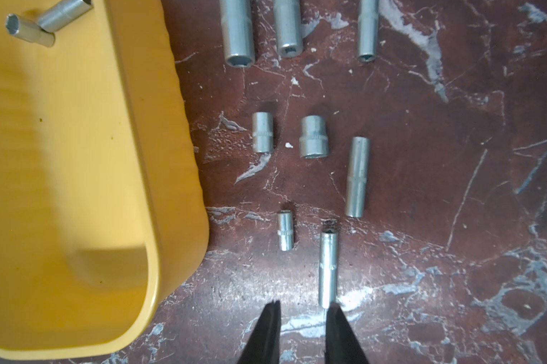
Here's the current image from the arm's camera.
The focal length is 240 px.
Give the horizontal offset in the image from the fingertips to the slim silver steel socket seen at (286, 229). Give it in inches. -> left by 0.4
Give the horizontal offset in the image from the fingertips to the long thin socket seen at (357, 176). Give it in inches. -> right by 1.3
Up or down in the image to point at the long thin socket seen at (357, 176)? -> up
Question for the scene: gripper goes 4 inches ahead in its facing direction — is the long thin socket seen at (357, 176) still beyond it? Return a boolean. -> False
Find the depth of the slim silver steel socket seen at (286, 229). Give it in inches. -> 6.4
